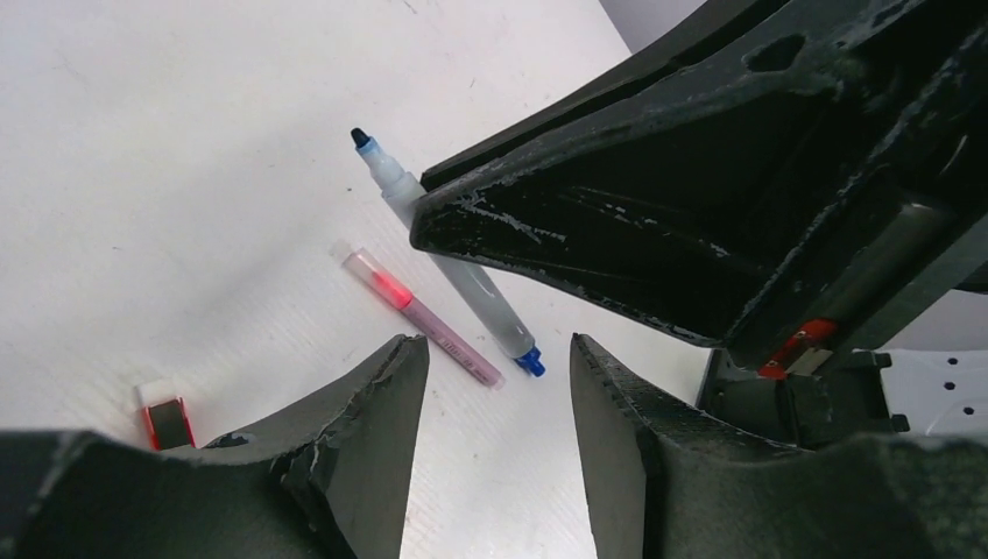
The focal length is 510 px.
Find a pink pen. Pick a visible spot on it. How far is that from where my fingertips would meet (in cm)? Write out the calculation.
Where the fingertips would meet: at (495, 346), depth ≈ 14.9 cm
Pink pen: at (361, 264), depth ≈ 27.9 cm
Ahead = object depth - fingertip depth = 27.9 - 14.9 = 13.0 cm
Right of the fingertips ≈ -7.5 cm
Down from the fingertips ≈ -2.9 cm
Total distance = √(ahead² + right² + down²) = √(13.0² + (-7.5)² + (-2.9)²) = 15.3 cm
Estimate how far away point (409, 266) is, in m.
0.304
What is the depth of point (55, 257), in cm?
19.6
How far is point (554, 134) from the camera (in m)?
0.111
